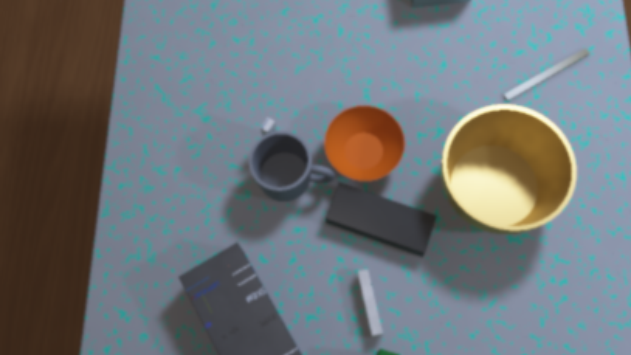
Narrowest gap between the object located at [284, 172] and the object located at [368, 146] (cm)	0.6 cm
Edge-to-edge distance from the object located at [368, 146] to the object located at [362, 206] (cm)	1.0 cm
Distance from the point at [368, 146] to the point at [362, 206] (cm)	8.5 cm
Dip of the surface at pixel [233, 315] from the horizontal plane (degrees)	0°
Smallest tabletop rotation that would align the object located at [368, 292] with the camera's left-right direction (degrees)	78°
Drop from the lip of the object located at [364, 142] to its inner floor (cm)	3.1 cm
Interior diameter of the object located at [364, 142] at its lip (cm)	9.5 cm
